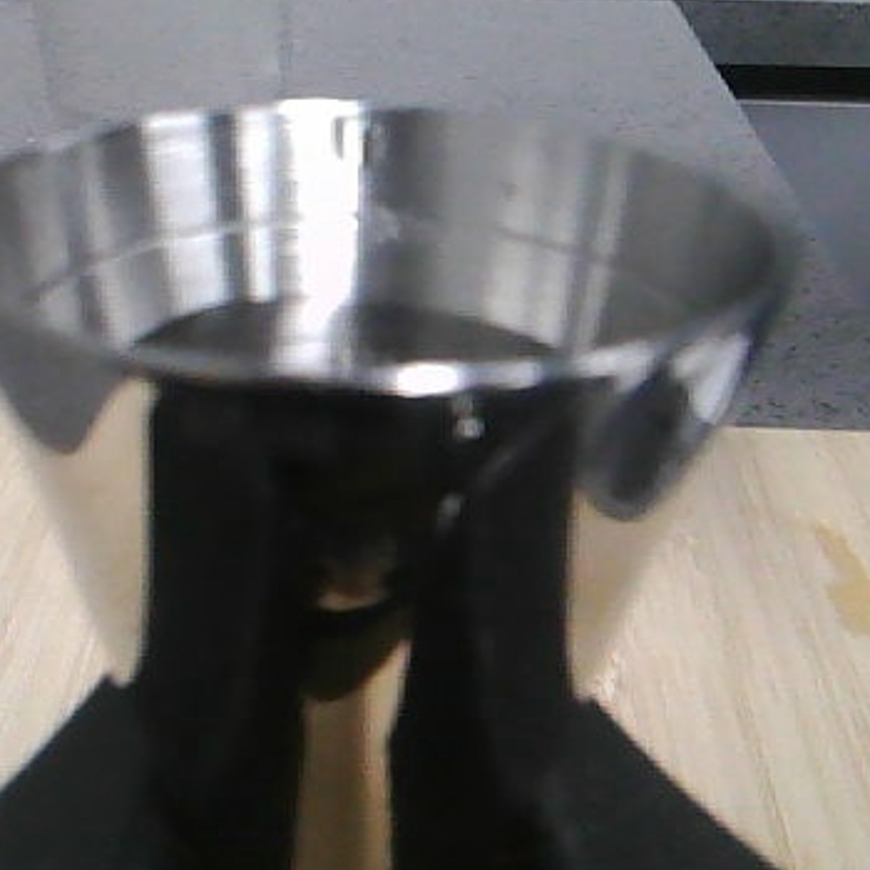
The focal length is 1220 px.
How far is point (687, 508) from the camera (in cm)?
27.5
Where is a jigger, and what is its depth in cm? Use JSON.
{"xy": [364, 379], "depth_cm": 4.6}
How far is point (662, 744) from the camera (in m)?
0.218
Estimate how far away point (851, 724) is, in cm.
22.2
